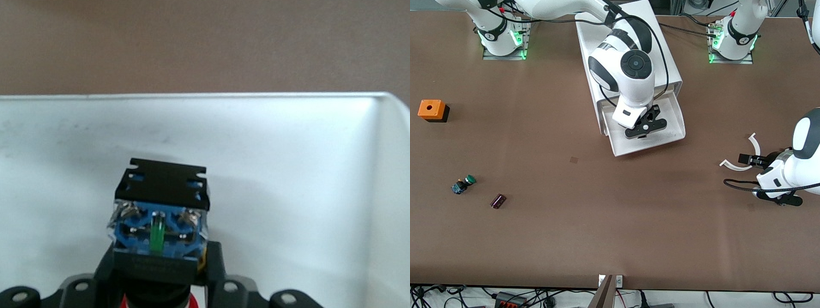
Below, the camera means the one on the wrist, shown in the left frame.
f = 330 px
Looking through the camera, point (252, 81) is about thirty-one centimetres away.
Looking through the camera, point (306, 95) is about thirty centimetres away.
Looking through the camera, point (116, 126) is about sixteen centimetres away.
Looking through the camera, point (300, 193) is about seventeen centimetres away.
